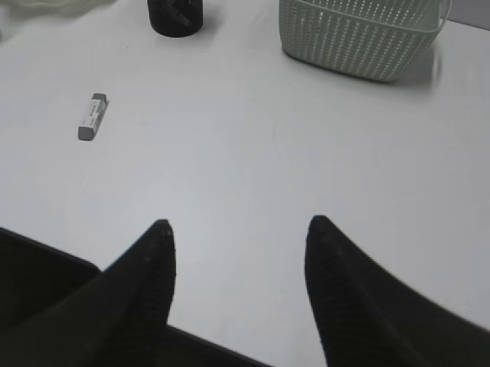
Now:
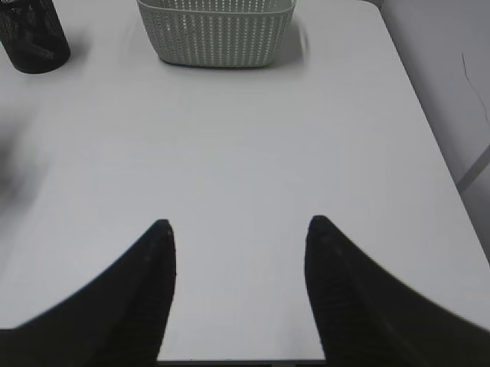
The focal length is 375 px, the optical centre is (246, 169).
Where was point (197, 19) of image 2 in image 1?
[334, 19]
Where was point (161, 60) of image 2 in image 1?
[283, 50]
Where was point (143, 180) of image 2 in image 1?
[235, 164]
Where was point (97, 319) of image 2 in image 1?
on the gripper
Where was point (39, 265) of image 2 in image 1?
[126, 213]
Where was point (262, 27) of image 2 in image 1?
[400, 43]
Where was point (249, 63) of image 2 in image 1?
[372, 76]
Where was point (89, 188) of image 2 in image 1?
[186, 156]
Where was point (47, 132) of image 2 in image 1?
[163, 93]
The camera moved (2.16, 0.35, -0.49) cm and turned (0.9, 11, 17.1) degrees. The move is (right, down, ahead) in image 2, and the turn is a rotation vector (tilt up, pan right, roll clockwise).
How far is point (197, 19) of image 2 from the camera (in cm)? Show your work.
In image 1: (334, 19)
Lens distortion: small
With the camera's turn undone = (334, 19) rotated by (-0.9, -11, -17.1) degrees = (215, 20)
Disparity in x = 215 - 197 = 18 px
Pixels from centre = 215 - 246 = -31 px
Depth = (focal length * move right - pixels from centre * move ahead) / disparity = (375 * 2.16 - (-31) * (-0.49)) / 18 = (810 - 15.19) / 18 = 794.81 / 18 = 44.2 cm
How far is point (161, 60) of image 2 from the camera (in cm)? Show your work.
In image 1: (283, 50)
Lens distortion: small
With the camera's turn undone = (283, 50) rotated by (-0.9, -11, -17.1) degrees = (176, 60)
Disparity in x = 176 - 161 = 15 px
Pixels from centre = 176 - 246 = -70 px
Depth = (focal length * move right - pixels from centre * move ahead) / disparity = (375 * 2.16 - (-70) * (-0.49)) / 15 = (810 - 34.3) / 15 = 775.7 / 15 = 51.7 cm
